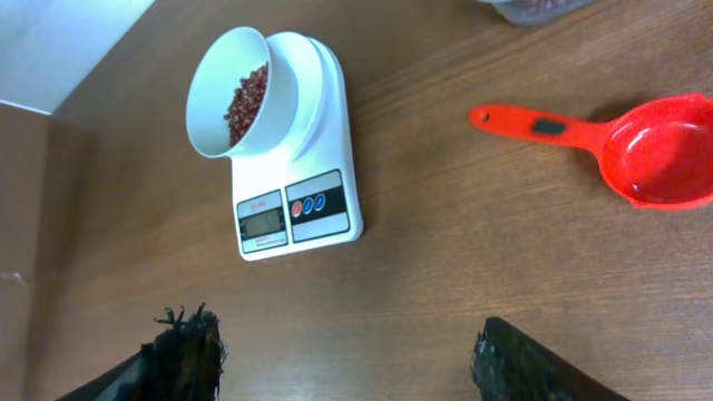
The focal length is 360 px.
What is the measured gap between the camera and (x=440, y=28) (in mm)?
303

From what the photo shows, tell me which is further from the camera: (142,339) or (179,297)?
(142,339)

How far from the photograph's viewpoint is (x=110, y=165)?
65.5cm

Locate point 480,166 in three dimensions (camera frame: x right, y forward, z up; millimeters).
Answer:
(94, 267, 25)

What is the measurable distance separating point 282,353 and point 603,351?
0.875 feet

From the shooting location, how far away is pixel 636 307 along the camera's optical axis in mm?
204

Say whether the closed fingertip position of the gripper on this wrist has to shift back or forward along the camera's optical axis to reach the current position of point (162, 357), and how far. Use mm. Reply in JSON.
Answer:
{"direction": "back", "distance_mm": 27}

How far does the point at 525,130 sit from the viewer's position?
9.79 inches

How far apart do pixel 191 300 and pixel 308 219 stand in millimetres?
228

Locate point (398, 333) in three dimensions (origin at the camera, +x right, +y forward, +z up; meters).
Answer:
(0.036, 0.286, -0.106)

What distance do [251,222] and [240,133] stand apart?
0.092m

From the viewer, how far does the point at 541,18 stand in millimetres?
248

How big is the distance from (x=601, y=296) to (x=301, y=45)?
0.312 m

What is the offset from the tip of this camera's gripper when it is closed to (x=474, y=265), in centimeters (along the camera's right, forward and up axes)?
(8.7, 16.5, -1.2)

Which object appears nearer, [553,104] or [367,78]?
[553,104]

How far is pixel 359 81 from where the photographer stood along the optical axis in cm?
34.5

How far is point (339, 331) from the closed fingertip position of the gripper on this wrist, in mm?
238

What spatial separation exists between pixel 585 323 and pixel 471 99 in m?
0.171

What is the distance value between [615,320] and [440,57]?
0.224m

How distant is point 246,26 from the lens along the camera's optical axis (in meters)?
0.468

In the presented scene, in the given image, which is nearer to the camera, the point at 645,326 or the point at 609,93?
the point at 645,326

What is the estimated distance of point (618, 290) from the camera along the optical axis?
210 millimetres

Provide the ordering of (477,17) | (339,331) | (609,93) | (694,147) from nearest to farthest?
1. (694,147)
2. (609,93)
3. (477,17)
4. (339,331)

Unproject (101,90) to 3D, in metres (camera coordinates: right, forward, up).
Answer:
(-0.516, 0.735, 0.224)

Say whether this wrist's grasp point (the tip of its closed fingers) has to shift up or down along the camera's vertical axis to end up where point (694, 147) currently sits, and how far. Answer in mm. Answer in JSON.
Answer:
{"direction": "up", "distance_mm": 63}

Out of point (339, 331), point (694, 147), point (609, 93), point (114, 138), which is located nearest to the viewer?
point (694, 147)

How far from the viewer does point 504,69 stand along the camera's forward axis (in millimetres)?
266
